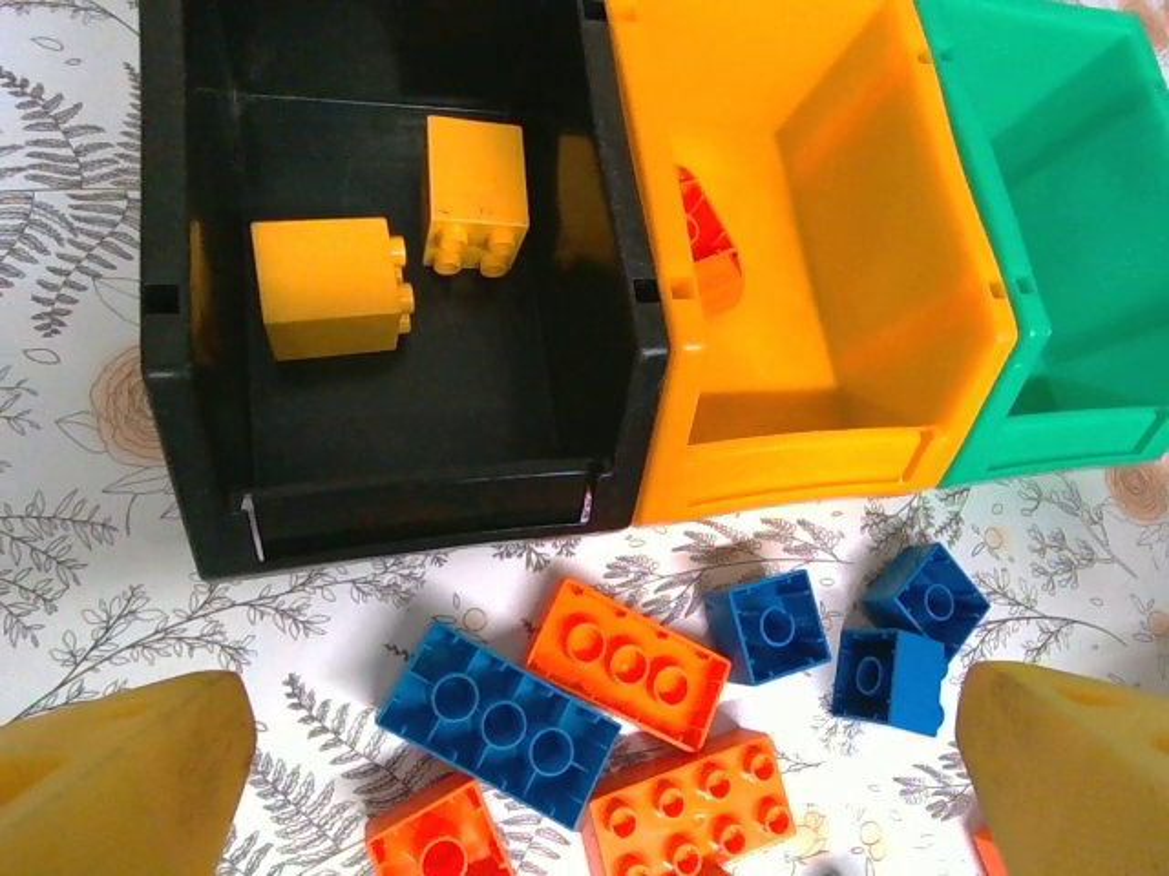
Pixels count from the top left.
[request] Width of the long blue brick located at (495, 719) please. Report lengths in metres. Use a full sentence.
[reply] In reality, the long blue brick located at (495, 719) is 0.031m wide.
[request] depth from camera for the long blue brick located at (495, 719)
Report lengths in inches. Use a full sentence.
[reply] From the viewpoint of this photo, the long blue brick located at (495, 719) is 8.1in away.
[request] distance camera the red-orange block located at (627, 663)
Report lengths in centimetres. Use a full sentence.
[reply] The distance between the lens and the red-orange block located at (627, 663) is 23.2cm.
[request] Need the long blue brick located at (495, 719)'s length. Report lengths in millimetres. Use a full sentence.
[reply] In real life, the long blue brick located at (495, 719) is about 64mm long.
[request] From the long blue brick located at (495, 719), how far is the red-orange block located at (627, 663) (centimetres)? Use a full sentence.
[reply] The actual distance between the long blue brick located at (495, 719) and the red-orange block located at (627, 663) is close to 4.8cm.
